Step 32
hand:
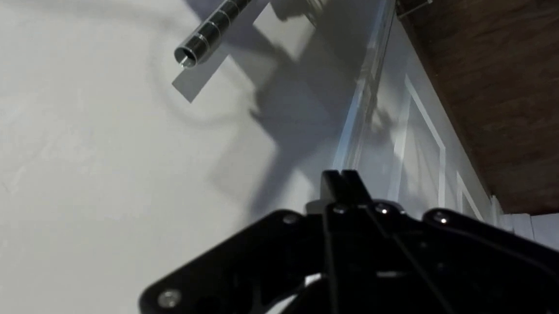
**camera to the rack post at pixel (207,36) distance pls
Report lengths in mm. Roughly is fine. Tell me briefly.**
Somewhere near 340 mm.

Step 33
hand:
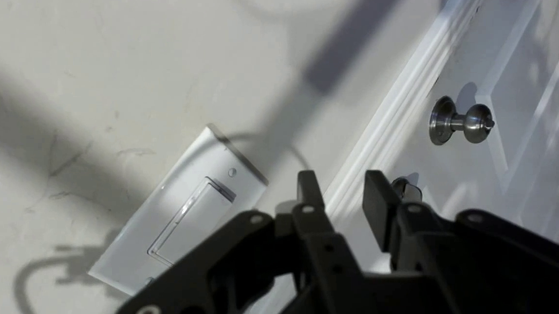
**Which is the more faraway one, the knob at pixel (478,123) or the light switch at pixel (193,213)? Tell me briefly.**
It would be the knob.

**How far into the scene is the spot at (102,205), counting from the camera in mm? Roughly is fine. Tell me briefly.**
Maybe 227 mm.

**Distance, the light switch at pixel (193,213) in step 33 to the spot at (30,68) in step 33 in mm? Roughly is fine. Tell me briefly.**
Around 134 mm.

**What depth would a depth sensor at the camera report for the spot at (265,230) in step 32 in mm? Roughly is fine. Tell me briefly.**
Somewhere near 113 mm.

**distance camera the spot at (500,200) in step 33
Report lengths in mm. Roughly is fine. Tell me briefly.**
About 753 mm.

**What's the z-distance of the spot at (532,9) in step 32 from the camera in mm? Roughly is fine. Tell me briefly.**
It's about 1066 mm away.

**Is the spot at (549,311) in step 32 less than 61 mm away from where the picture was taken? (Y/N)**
N

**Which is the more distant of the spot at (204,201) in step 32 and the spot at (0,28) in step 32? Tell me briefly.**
I'd go with the spot at (204,201) in step 32.

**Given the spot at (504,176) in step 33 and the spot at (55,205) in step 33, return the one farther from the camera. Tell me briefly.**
the spot at (504,176) in step 33

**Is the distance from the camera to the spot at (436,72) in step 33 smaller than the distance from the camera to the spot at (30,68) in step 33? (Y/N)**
N

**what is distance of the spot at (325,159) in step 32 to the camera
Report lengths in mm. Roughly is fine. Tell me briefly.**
I'd estimate 544 mm.

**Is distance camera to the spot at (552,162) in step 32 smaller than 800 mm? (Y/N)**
N

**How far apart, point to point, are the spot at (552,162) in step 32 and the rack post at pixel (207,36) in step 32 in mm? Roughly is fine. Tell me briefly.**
That's roughly 1617 mm.

